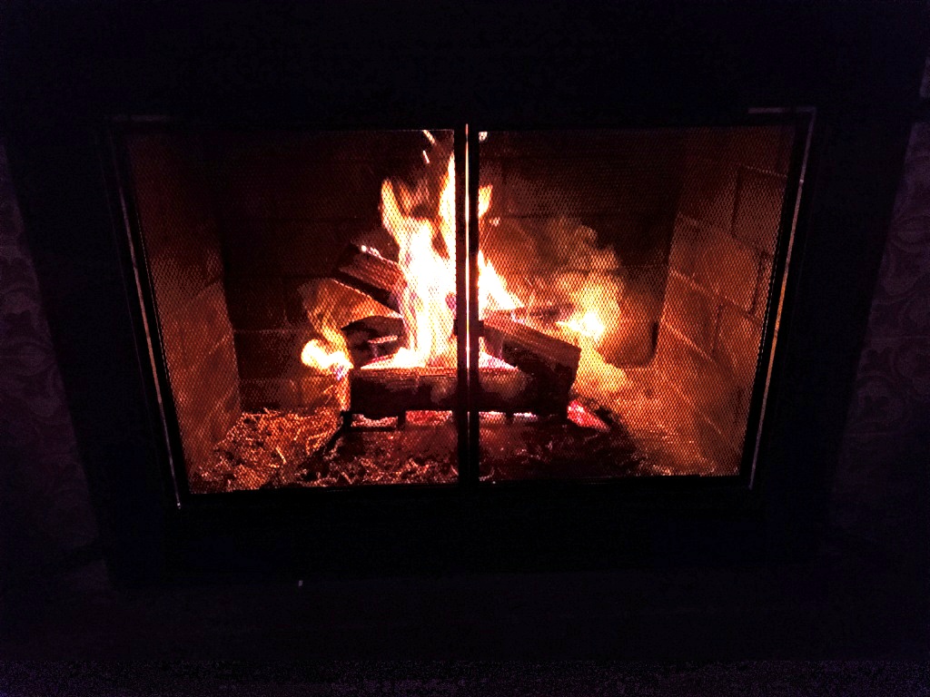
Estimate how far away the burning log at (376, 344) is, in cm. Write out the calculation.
Edges: (347, 347), (404, 326)
Physical size ~ 13.9 cm
Size in pixels = sqrt((404 - 347)**2 + (347 - 326)**2) = 61 px
Focal length ~ 660 px
Depth = focal length * physical size / size in pixels = 660 * 13.9 / 61 = 150.4 cm
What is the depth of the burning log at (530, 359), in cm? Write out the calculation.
Edges: (480, 328), (576, 378)
Physical size ~ 23.5 cm
Size in pixels = sqrt((576 - 480)**2 + (378 - 328)**2) = 108 px
Depth = focal length * physical size / size in pixels = 660 * 23.5 / 108 = 143.6 cm
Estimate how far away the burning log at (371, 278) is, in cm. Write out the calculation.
Edges: (339, 257), (401, 290)
Physical size ~ 15.3 cm
Size in pixels = sqrt((401 - 339)**2 + (290 - 257)**2) = 70 px
Depth = focal length * physical size / size in pixels = 660 * 15.3 / 70 = 144.3 cm
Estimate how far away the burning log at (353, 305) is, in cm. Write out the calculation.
Edges: (314, 334), (387, 307)
Physical size ~ 17.5 cm
Size in pixels = sqrt((387 - 314)**2 + (334 - 307)**2) = 78 px
Depth = focal length * physical size / size in pixels = 660 * 17.5 / 78 = 148.1 cm
